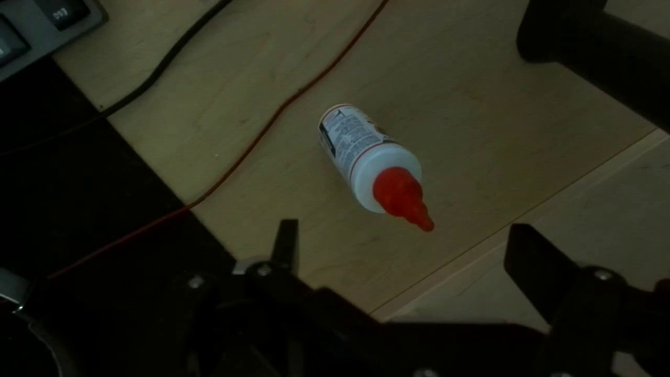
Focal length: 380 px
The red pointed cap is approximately 2.1 cm in width.
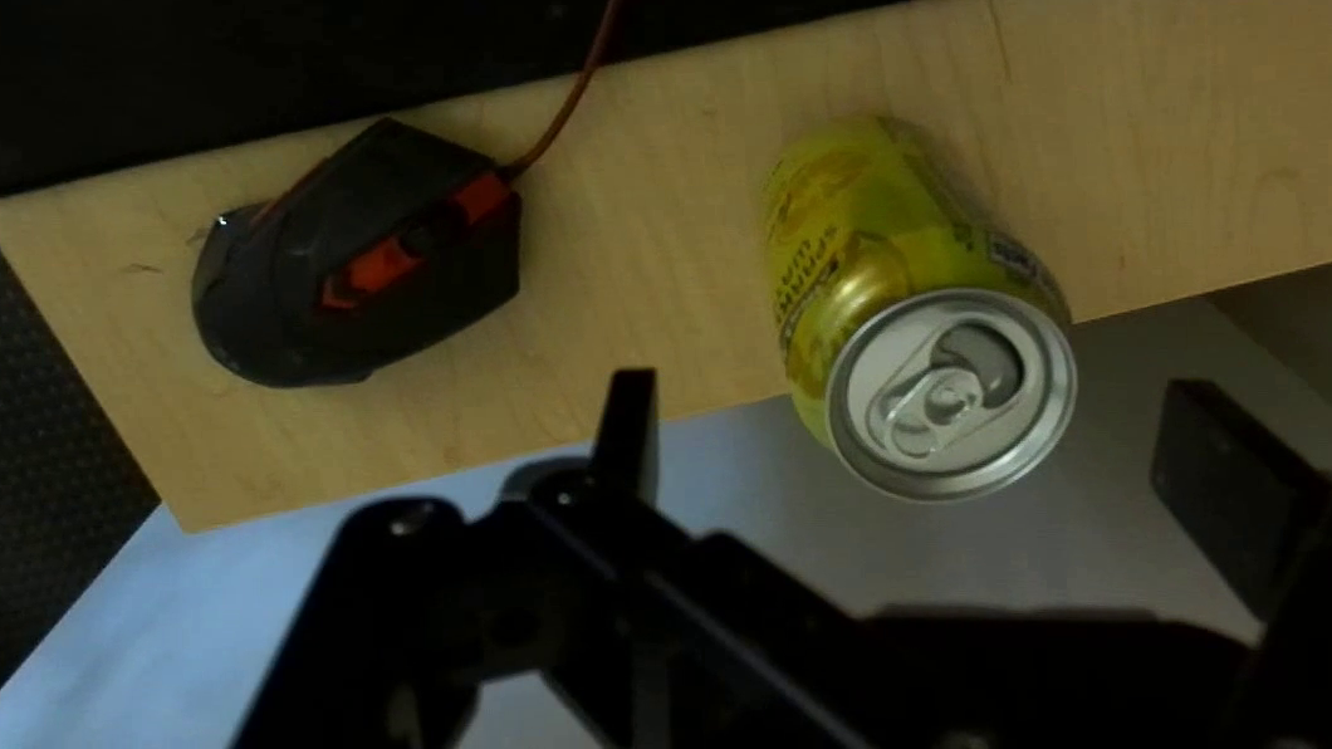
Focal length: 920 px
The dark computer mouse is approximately 6.0 cm in width.
